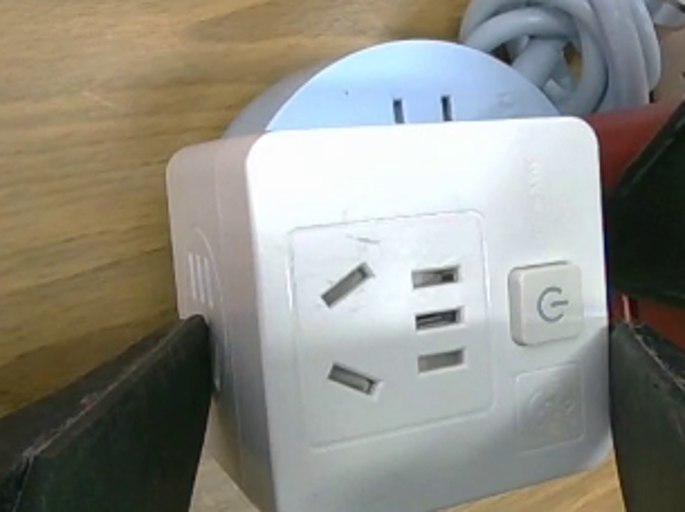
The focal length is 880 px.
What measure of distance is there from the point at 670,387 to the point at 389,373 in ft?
0.130

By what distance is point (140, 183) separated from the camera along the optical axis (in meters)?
0.201

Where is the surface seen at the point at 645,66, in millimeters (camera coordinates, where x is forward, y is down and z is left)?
(210, -47, -75)

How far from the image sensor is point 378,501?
0.128m

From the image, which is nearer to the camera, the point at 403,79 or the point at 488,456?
the point at 488,456

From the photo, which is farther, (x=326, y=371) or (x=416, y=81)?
(x=416, y=81)

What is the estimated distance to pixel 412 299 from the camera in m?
0.127

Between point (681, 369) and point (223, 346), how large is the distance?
7.0cm

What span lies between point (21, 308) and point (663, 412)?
0.439ft

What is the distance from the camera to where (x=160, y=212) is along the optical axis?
203mm

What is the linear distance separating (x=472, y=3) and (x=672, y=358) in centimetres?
13.6

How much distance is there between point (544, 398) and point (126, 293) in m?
0.102

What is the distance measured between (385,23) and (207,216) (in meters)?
0.110

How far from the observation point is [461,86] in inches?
7.74

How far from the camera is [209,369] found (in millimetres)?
151

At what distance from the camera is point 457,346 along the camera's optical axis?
0.426 feet

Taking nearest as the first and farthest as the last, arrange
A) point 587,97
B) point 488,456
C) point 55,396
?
point 55,396
point 488,456
point 587,97

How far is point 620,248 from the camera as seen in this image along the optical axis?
153 millimetres

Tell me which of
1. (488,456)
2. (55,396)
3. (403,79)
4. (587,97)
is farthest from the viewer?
(587,97)

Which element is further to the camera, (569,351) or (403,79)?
(403,79)

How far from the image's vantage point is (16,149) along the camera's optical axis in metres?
0.190

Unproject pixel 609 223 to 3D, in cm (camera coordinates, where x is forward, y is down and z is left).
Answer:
(15.4, -0.6, -4.8)

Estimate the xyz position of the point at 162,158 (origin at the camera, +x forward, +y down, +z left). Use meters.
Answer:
(0.204, -0.022, 0.040)
